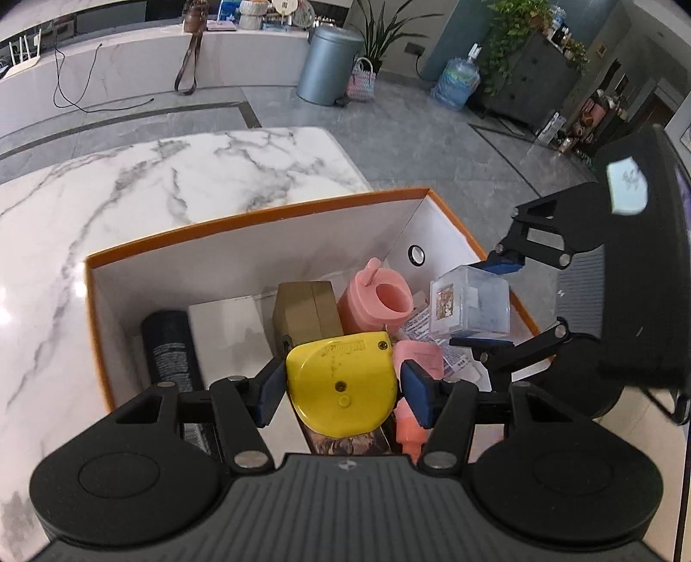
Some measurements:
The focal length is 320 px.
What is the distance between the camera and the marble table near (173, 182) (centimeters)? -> 35.2 cm
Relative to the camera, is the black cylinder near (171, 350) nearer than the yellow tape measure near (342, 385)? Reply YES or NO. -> NO
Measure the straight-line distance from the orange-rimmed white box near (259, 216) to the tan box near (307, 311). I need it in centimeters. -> 8.0 cm
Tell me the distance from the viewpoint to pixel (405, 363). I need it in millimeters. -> 140 mm
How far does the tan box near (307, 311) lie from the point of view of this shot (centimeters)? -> 24.6 cm
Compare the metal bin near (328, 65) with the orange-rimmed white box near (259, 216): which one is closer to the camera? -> the orange-rimmed white box
